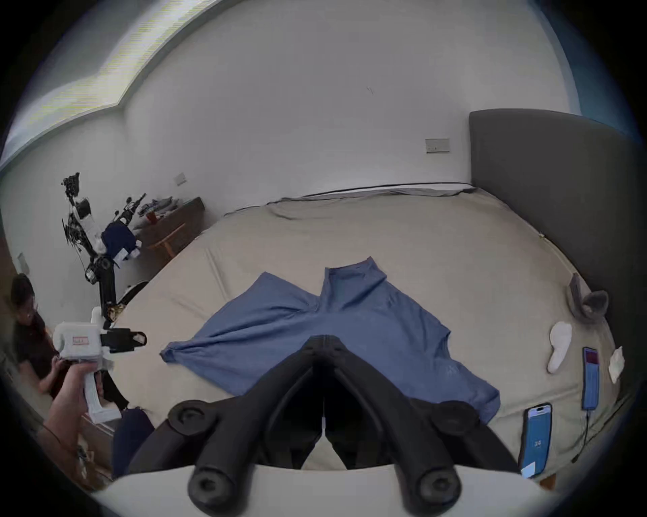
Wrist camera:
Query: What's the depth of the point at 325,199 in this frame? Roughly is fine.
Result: 119 centimeters
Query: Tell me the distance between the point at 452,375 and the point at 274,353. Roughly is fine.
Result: 35 centimeters
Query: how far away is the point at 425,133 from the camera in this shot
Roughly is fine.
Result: 93 centimeters
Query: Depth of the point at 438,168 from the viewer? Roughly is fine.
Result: 105 centimeters
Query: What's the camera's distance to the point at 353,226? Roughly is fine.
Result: 79 centimeters
